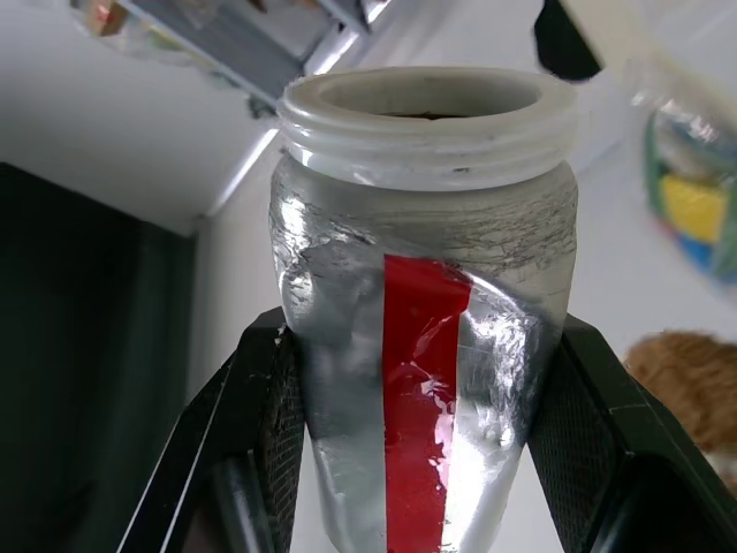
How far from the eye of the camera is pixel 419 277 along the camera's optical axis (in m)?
0.06

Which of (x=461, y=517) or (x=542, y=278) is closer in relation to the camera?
(x=542, y=278)

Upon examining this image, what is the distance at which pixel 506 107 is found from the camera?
7.3 cm

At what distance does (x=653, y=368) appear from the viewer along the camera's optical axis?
23.7 cm

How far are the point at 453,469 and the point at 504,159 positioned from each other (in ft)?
0.18

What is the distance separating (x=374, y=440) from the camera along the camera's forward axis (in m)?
0.08

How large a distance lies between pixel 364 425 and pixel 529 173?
49 millimetres

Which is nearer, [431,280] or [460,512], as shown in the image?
[431,280]

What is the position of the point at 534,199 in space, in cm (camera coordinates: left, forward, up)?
(-2.2, 6.0, 1.0)

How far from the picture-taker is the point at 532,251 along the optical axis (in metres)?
0.06

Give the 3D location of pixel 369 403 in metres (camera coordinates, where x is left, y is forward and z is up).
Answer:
(0.000, 0.075, -0.021)

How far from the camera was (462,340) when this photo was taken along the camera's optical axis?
6.5 cm

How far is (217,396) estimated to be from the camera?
0.07 metres

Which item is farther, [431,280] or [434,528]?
[434,528]

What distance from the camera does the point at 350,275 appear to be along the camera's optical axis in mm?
64

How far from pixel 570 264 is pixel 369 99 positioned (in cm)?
4.2

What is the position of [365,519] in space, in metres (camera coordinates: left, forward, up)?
(0.000, 0.094, -0.050)

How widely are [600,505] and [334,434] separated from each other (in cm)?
4.4

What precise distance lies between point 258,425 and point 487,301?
36mm

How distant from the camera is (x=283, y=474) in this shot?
2.85 inches
